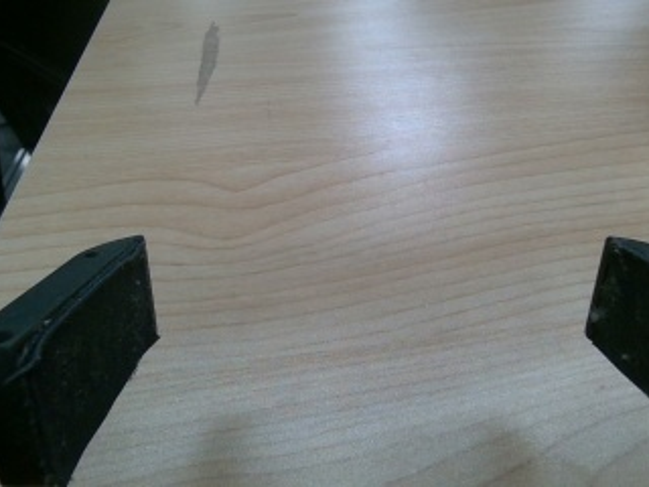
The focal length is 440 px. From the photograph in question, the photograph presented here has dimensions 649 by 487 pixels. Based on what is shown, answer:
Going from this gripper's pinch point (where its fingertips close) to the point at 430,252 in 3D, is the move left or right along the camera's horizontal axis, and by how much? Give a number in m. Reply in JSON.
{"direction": "right", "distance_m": 0.026}

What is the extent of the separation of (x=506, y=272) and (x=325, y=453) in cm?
7.9

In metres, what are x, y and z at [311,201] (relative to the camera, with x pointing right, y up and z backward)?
(-0.005, 0.016, -0.167)

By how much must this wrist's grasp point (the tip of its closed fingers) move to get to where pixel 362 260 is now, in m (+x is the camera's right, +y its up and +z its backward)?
(0.003, -0.004, -0.036)

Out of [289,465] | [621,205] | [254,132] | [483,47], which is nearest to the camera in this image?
[289,465]

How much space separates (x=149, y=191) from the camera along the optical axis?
0.17 meters

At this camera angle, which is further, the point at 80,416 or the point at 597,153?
the point at 597,153

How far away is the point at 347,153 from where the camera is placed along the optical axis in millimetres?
184

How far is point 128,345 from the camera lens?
0.268ft

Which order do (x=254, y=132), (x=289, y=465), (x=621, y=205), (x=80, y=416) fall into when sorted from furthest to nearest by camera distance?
1. (x=254, y=132)
2. (x=621, y=205)
3. (x=289, y=465)
4. (x=80, y=416)

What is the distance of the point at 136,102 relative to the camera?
0.22 m

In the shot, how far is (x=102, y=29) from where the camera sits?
0.912 feet

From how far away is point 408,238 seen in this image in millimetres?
153

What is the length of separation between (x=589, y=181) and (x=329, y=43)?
156 millimetres

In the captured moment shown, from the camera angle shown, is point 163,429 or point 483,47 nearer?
point 163,429

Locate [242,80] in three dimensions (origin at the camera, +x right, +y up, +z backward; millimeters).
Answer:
(-42, 84, -227)

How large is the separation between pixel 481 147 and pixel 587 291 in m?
0.07

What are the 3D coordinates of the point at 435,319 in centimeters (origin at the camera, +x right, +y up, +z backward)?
(3.3, -2.3, -13.2)

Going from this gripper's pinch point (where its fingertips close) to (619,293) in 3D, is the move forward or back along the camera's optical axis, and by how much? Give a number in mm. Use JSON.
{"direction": "back", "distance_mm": 28}

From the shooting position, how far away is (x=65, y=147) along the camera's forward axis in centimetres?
19.8

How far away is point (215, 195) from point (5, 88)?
49.85 inches

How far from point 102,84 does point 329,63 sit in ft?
0.40

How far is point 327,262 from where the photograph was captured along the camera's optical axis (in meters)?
0.15

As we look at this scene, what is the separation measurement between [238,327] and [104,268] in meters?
0.06

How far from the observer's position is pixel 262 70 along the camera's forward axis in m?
0.23

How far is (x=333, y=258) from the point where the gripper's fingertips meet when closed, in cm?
3.8
